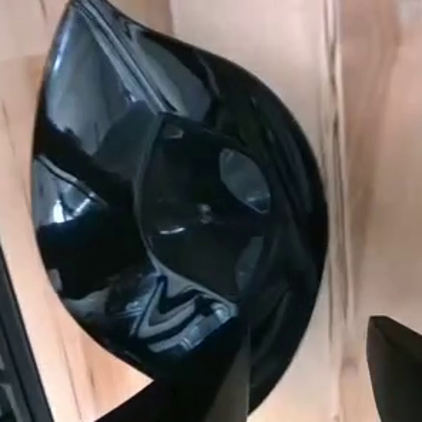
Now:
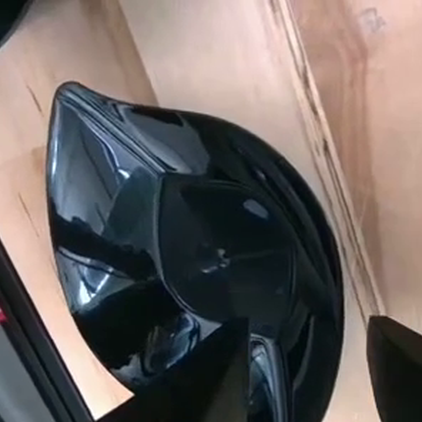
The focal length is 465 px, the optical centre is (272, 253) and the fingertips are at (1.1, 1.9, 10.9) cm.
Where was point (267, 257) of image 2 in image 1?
[252, 222]
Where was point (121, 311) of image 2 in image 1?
[91, 242]
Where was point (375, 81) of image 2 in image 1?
[402, 71]
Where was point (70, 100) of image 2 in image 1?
[84, 8]
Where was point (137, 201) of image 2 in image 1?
[133, 133]
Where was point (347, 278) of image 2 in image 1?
[328, 261]
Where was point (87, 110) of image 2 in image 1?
[99, 23]
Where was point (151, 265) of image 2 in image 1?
[131, 203]
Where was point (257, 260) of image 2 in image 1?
[240, 223]
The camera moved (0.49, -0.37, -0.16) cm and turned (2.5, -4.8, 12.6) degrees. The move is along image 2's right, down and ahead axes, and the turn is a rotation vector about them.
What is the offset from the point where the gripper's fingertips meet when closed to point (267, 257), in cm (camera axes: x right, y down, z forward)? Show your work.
Same point in image 1: (252, 222)
Lens distortion: small
Without the rotation = (252, 222) rotated by (-2.5, 4.8, -12.6) degrees = (287, 243)
Shift in x = 287 - 267 = 20 px
Pixels from centre = 287 - 272 = 15 px
Depth = (focal length × move right - pixels from centre × move ahead) / shift = (465 × 0.49 - 15 × (-0.16)) / 20 = (227.85 - (-2.4)) / 20 = 230.25 / 20 = 11.5 cm
Right of the camera = (x - centre x) × depth / focal length = (267 - 272) × 11.5 / 465 = -0.1 cm
Down from the camera = (y - centre y) × depth / focal length = (257 - 253) × 11.5 / 465 = 0.1 cm
From the fingertips = (right, down, depth) - fingertips = (-0.1, 0.1, 11.5) - (1.1, 1.9, 10.9) = (-1.2, -1.8, 0.6) cm
Would closing now pinch that exact spot? maybe
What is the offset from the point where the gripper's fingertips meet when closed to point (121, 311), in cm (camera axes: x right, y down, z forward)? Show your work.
Same point in image 1: (91, 242)
Lens distortion: small
Without the rotation = (91, 242) rotated by (-2.5, 4.8, -12.6) degrees = (138, 297)
Shift in x = 138 - 121 = 17 px
Pixels from centre = 138 - 272 = -134 px
Depth = (focal length × move right - pixels from centre × move ahead) / shift = (465 × 0.49 - (-134) × (-0.16)) / 17 = (227.85 - 21.44) / 17 = 206.41 / 17 = 12.1 cm
Right of the camera = (x - centre x) × depth / focal length = (121 - 272) × 12.1 / 465 = -3.9 cm
Down from the camera = (y - centre y) × depth / focal length = (311 - 253) × 12.1 / 465 = 1.5 cm
From the fingertips = (right, down, depth) - fingertips = (-3.9, 1.5, 12.1) - (1.1, 1.9, 10.9) = (-5.0, -0.4, 1.2) cm
Would closing now pinch that exact spot? no
